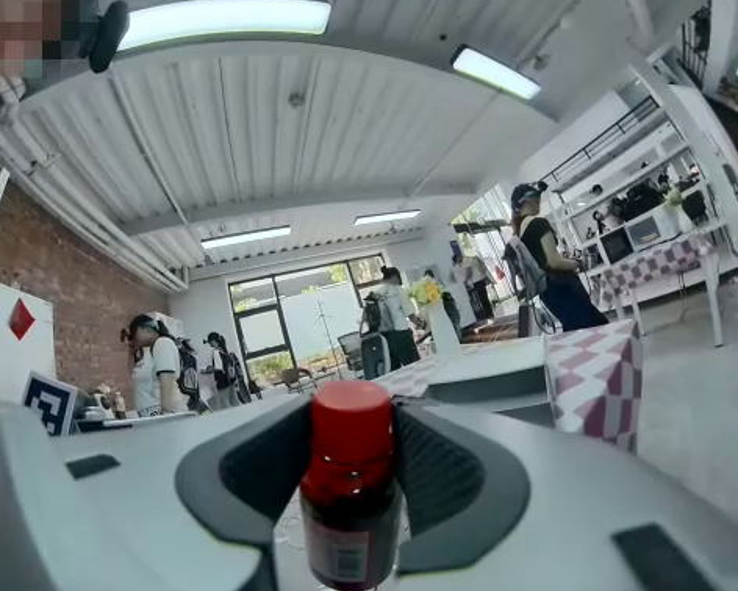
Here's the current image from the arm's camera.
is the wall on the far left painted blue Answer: No, it's bare reddish-brown brick.
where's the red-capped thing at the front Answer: between the gripper's jaws
Given the surface at column 369, row 58 and the surface at column 269, row 239, return the one closer to the camera. Answer: the surface at column 369, row 58
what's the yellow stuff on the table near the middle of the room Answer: It's a bunch of yellow flowers.
What is the depth value of the box near column 494, row 366 in m? Roughly is fine. Answer: 0.4 m
